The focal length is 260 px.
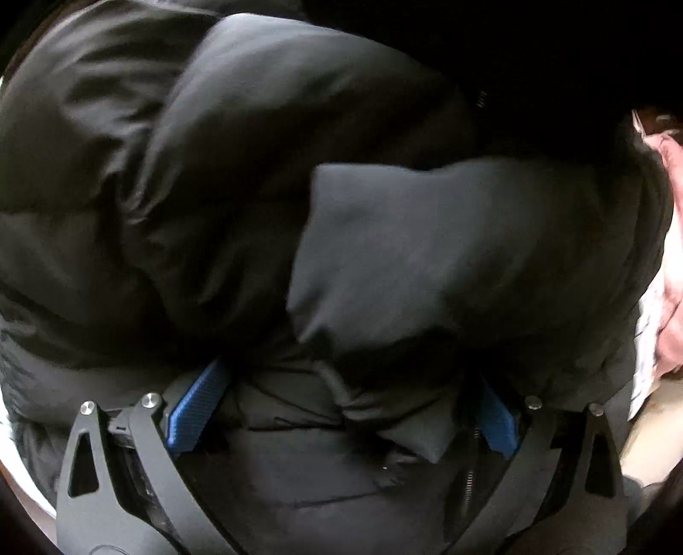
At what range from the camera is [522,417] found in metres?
0.056

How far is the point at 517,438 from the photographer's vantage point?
2.01 inches
